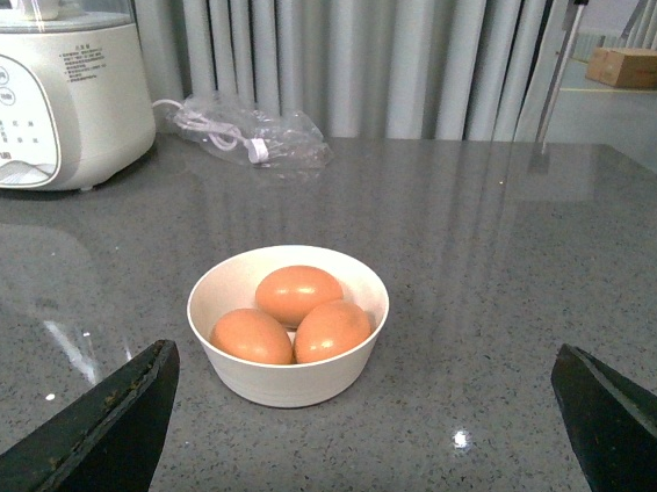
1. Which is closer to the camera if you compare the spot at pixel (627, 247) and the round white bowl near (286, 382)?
the round white bowl near (286, 382)
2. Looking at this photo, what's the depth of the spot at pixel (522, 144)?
around 704 millimetres
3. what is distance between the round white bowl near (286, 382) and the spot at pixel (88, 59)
around 401 millimetres
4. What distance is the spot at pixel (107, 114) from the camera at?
around 489 millimetres
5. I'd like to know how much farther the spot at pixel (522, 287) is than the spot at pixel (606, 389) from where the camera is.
around 289 millimetres
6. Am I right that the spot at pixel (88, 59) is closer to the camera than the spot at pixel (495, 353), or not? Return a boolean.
false
